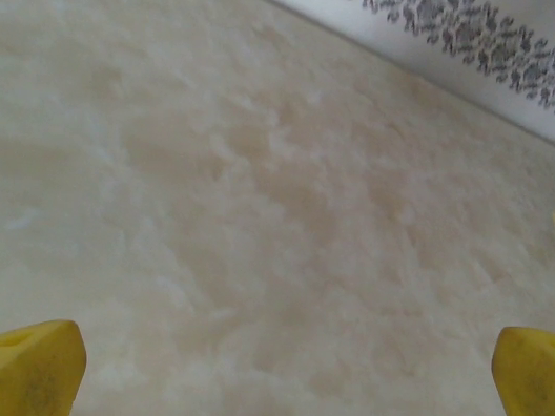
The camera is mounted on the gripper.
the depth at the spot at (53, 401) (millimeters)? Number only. 86
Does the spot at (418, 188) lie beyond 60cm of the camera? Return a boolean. False
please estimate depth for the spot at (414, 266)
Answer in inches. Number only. 13.3
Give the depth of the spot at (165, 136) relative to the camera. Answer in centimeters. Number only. 28.8
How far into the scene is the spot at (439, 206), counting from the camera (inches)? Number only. 15.5
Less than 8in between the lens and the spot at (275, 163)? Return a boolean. False
